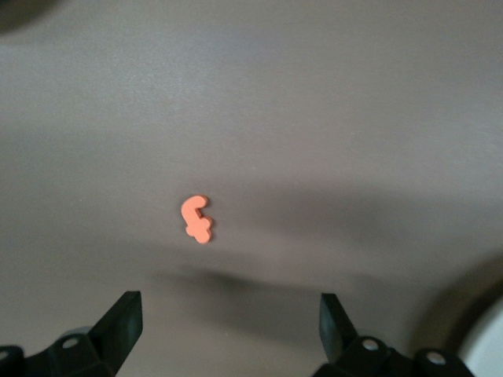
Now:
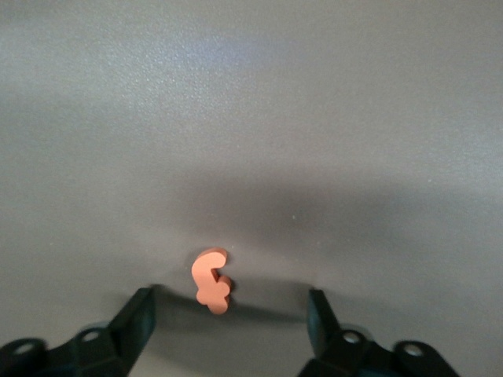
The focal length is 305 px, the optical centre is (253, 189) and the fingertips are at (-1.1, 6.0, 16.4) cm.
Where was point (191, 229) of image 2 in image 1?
[179, 182]
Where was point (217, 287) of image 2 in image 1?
[201, 222]
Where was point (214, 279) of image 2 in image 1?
[198, 216]
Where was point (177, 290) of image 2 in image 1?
[172, 229]
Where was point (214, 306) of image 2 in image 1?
[199, 237]
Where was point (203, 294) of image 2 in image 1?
[191, 229]
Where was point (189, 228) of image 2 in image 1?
[178, 182]
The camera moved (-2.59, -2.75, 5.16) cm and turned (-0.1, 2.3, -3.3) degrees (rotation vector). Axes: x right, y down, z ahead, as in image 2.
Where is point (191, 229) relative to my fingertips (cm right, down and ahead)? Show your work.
Same point in image 1: (179, 182)
Lens distortion: small
Without the rotation = (179, 182) rotated by (0.1, -2.3, 3.3) degrees = (166, 177)
Disparity in y = 177 - 229 = -52 px
Pixels from centre = 177 - 189 = -12 px
Depth = (focal length * move down - pixels from centre * move ahead) / disparity = (305 * (-2.75) - (-12) * 5.16) / (-52) = (-838.75 - (-61.92)) / (-52) = -776.83 / (-52) = 14.9 cm
Right of the camera = (x - centre x) * depth / focal length = (191 - 253) * 14.9 / 305 = -3.0 cm
Down from the camera = (y - centre y) * depth / focal length = (229 - 189) * 14.9 / 305 = 2.0 cm
From the fingertips = (right, down, depth) - fingertips = (-3.0, 2.0, 14.9) - (-1.1, 6.0, 16.4) = (-1.9, -4.0, -1.5) cm
If I closed now, would that point be between the fingertips? no
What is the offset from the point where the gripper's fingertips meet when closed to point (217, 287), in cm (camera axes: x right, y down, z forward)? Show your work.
Same point in image 1: (201, 222)
Lens distortion: small
Without the rotation = (201, 222) rotated by (0.1, -2.3, 3.3) degrees = (187, 218)
Disparity in y = 218 - 287 = -69 px
Pixels from centre = 218 - 189 = 29 px
Depth = (focal length * move down - pixels from centre * move ahead) / disparity = (305 * (-2.75) - 29 * 5.16) / (-69) = (-838.75 - 149.64) / (-69) = -988.39 / (-69) = 14.3 cm
Right of the camera = (x - centre x) * depth / focal length = (217 - 253) * 14.3 / 305 = -1.7 cm
Down from the camera = (y - centre y) * depth / focal length = (287 - 189) * 14.3 / 305 = 4.6 cm
From the fingertips = (right, down, depth) - fingertips = (-1.7, 4.6, 14.3) - (-1.1, 6.0, 16.4) = (-0.6, -1.4, -2.1) cm
If I closed now, would that point be between the fingertips? maybe
